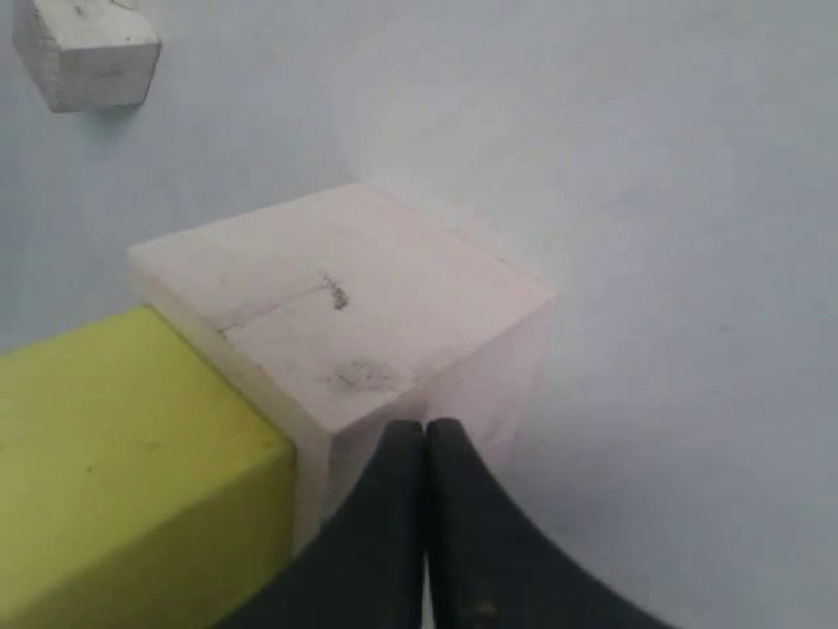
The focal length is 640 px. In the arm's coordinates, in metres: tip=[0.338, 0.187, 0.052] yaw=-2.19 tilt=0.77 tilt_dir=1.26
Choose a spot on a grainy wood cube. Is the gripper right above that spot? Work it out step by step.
Grainy wood cube: pixel (88, 53)
Where the gripper would land: (605, 320)
Error right in the picture ≈ -0.217 m
Error up in the picture ≈ 0.030 m
Picture right, in the arm's axes = (cos(yaw), sin(yaw)) = (cos(-2.19), sin(-2.19)) = (-0.580, -0.814)
Picture up, in the arm's axes = (-sin(yaw), cos(yaw)) = (0.814, -0.580)
Move = error right × picture right + error up × picture up = -0.217 × (-0.580, -0.814) + 0.030 × (0.814, -0.580) = (0.150, 0.159) m
Goal = tip + move = (0.338, 0.187) + (0.150, 0.159) = (0.488, 0.346) m
Length of the move = √(0.150² + 0.159²) = 0.219 m
Lined up (within 0.02 m)? 0.219 ≥ 0.02, so no
